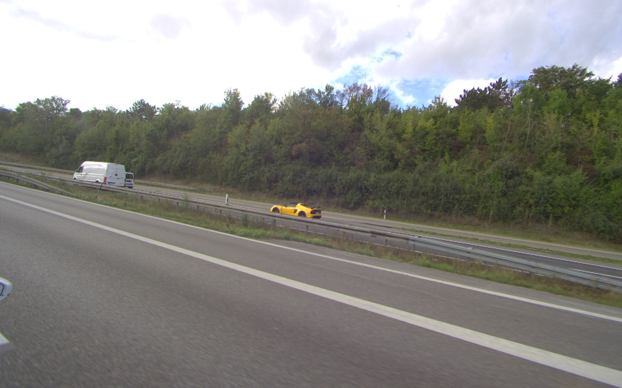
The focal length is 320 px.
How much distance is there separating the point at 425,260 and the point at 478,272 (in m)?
1.78

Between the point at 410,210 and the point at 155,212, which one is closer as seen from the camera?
the point at 155,212

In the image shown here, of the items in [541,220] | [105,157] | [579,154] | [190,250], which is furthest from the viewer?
[105,157]

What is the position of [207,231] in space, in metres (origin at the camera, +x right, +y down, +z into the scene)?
(-3.82, 1.01, 11.64)

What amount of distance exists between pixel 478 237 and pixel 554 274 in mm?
14283

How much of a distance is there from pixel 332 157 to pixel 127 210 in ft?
108

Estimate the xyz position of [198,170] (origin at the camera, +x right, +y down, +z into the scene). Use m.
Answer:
(-18.32, -5.04, 51.18)

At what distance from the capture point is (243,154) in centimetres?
5226

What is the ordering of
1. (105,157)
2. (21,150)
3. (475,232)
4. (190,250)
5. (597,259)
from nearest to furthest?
(190,250)
(597,259)
(475,232)
(105,157)
(21,150)

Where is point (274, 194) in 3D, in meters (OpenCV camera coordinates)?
(-5.17, -1.09, 43.39)

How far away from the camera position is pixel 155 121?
6681 cm

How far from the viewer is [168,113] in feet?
247

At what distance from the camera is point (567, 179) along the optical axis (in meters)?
30.9

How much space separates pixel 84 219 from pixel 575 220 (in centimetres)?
3731

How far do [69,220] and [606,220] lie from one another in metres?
37.5

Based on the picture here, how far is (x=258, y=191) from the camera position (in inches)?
1768

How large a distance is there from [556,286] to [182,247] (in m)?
9.83

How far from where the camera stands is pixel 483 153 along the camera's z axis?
131ft

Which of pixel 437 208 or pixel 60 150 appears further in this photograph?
pixel 60 150

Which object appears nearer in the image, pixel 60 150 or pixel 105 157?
pixel 105 157

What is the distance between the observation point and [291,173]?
41.9m

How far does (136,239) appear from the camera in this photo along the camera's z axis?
8038 millimetres

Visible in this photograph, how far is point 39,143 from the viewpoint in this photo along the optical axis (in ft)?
234
